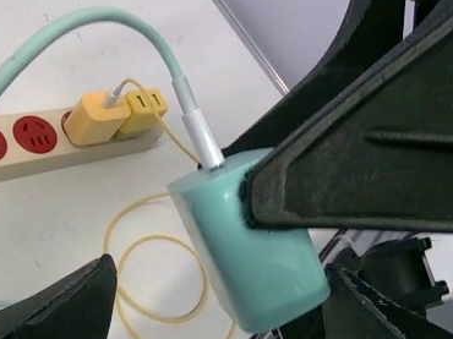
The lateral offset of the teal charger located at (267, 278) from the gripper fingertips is 1.4 cm right.
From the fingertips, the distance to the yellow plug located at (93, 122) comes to 28.9 cm.
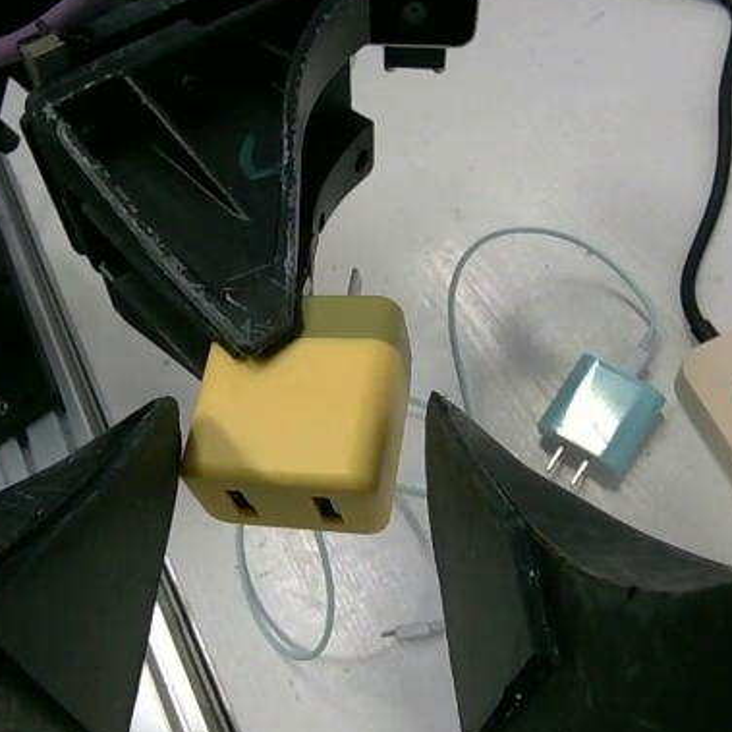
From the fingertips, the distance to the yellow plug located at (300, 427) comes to 0.3 cm.
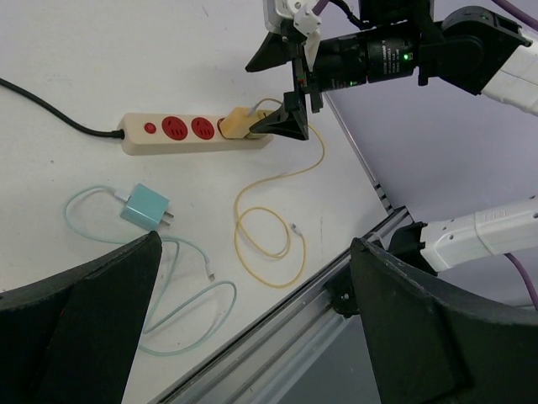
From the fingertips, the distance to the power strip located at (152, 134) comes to 32.6 cm.
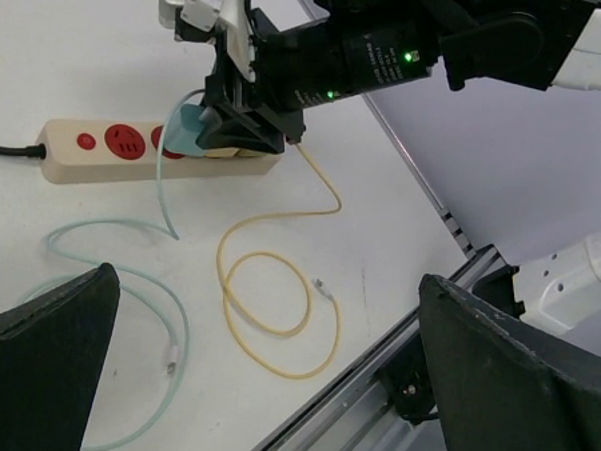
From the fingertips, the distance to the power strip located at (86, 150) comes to 33.4 cm.
